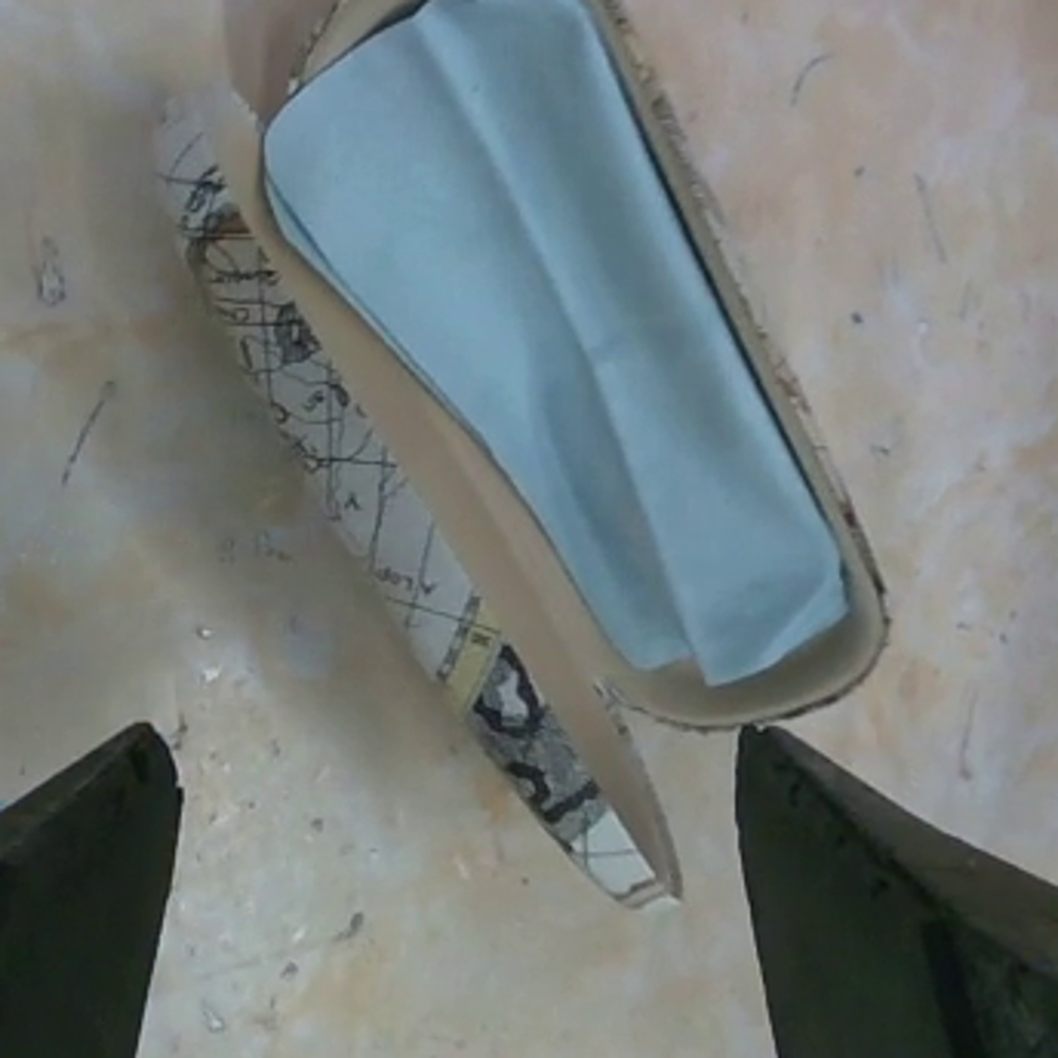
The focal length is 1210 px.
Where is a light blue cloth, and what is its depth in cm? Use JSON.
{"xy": [465, 173], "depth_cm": 20.8}
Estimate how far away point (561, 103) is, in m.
0.19
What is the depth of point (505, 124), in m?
0.20
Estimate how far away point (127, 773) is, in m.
0.13
